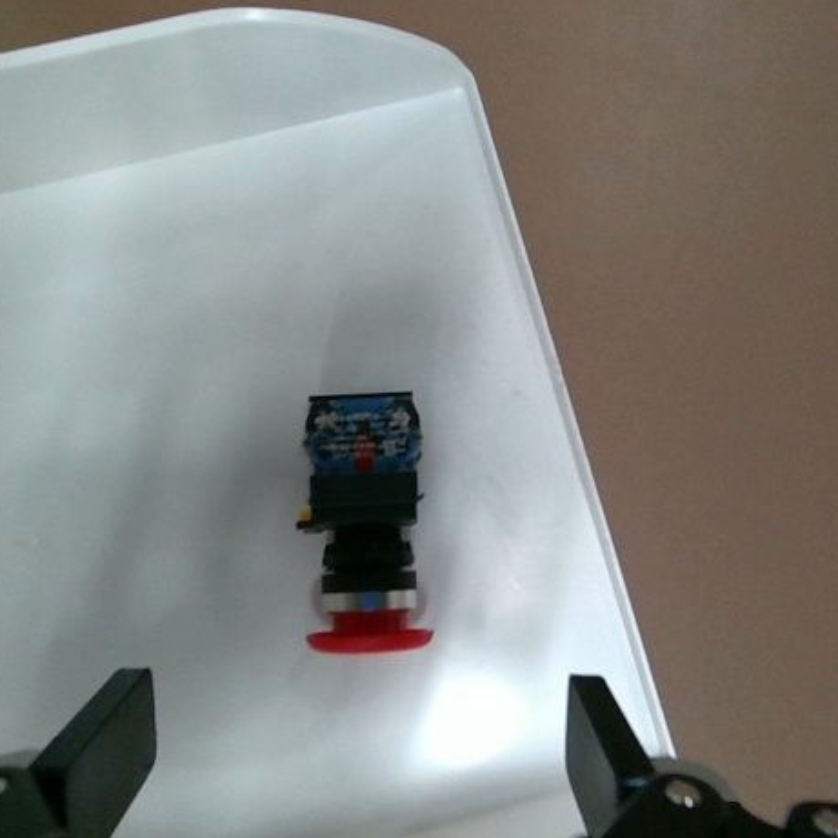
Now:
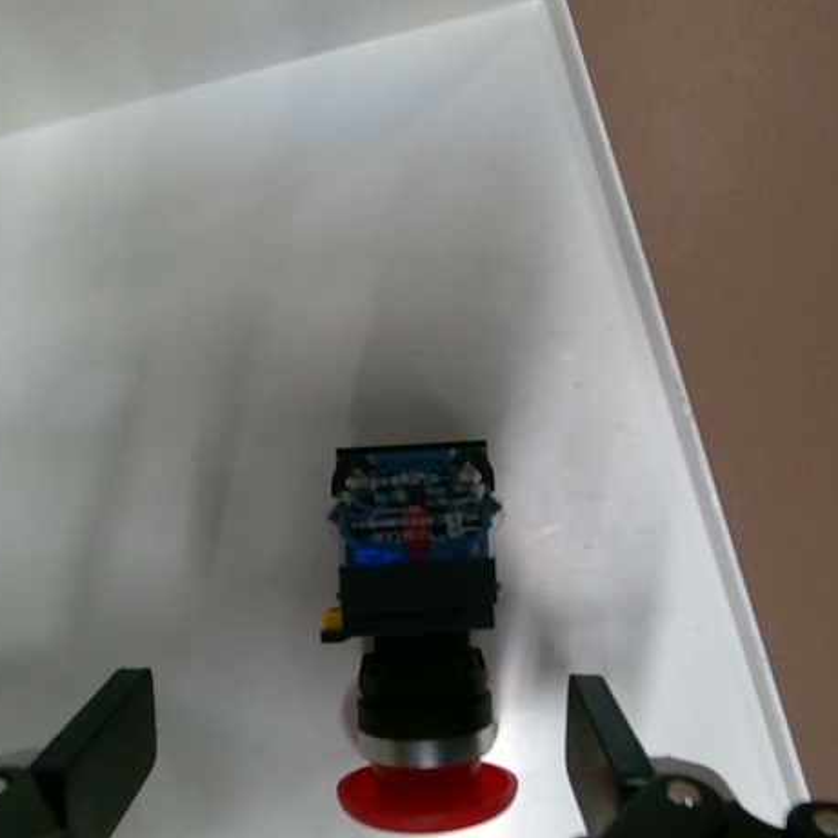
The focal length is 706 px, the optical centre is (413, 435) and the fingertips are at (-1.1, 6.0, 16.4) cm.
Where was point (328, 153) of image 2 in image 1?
[308, 195]
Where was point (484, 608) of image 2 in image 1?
[409, 504]
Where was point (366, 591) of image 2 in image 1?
[327, 493]
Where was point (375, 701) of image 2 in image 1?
[333, 568]
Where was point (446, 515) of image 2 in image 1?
[383, 441]
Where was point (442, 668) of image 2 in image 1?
[380, 545]
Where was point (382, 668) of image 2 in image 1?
[338, 546]
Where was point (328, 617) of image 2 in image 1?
[302, 512]
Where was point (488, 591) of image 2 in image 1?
[412, 493]
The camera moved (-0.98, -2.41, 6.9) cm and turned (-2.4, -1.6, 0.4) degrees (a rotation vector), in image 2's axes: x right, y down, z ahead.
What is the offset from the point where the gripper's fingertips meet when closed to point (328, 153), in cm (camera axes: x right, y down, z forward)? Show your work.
Same point in image 1: (308, 195)
Lens distortion: small
With the camera's turn undone = (308, 195) rotated by (2.4, 1.6, -0.4) degrees = (325, 163)
Disparity in y = 163 - 153 = 10 px
Pixels from centre = 163 - 435 = -272 px
Depth = (focal length * move down - pixels from centre * move ahead) / disparity = (706 * (-2.41) - (-272) * 6.9) / 10 = (-1701.46 - (-1876.8)) / 10 = 175.34 / 10 = 17.5 cm
Right of the camera = (x - centre x) * depth / focal length = (328 - 413) * 17.5 / 706 = -2.1 cm
Down from the camera = (y - centre y) * depth / focal length = (153 - 435) * 17.5 / 706 = -7.0 cm
From the fingertips = (right, down, depth) - fingertips = (-2.1, -7.0, 17.5) - (-1.1, 6.0, 16.4) = (-1.0, -13.0, 1.1) cm
Would the fingertips close on that exact spot? no
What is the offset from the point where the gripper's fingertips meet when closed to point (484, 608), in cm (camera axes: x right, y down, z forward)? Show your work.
Same point in image 1: (409, 504)
Lens distortion: small
With the camera's turn undone = (409, 504) rotated by (2.4, 1.6, -0.4) degrees = (429, 474)
Disparity in y = 474 - 608 = -134 px
Pixels from centre = 474 - 435 = 39 px
Depth = (focal length * move down - pixels from centre * move ahead) / disparity = (706 * (-2.41) - 39 * 6.9) / (-134) = (-1701.46 - 269.1) / (-134) = -1970.56 / (-134) = 14.7 cm
Right of the camera = (x - centre x) * depth / focal length = (484 - 413) * 14.7 / 706 = 1.5 cm
Down from the camera = (y - centre y) * depth / focal length = (608 - 435) * 14.7 / 706 = 3.6 cm
From the fingertips = (right, down, depth) - fingertips = (1.5, 3.6, 14.7) - (-1.1, 6.0, 16.4) = (2.6, -2.4, -1.7) cm
Would the fingertips close on that exact spot? no
